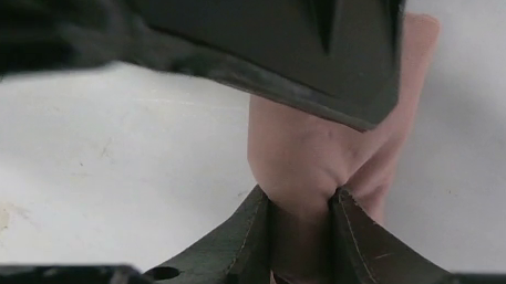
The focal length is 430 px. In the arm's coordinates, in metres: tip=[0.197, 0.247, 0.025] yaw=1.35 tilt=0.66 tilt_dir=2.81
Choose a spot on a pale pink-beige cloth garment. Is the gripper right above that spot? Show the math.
Pale pink-beige cloth garment: at (303, 155)
Spot straight below the gripper: (301, 192)
Error right in the image ≈ 0.000 m
Error up in the image ≈ 0.020 m
Image right, in the arm's axes = (cos(yaw), sin(yaw)) = (cos(1.35), sin(1.35)) = (0.219, 0.976)
Image up, in the arm's axes = (-sin(yaw), cos(yaw)) = (-0.976, 0.219)
Move = error right × image right + error up × image up = 0.000 × (0.219, 0.976) + 0.020 × (-0.976, 0.219) = (-0.020, 0.004) m
Goal = tip + move = (0.197, 0.247) + (-0.020, 0.004) = (0.177, 0.251) m
Length of the move = √((-0.020)² + 0.004²) = 0.02040 m
Lined up (within 0.02 m)? 0.02040 ≥ 0.02, so no
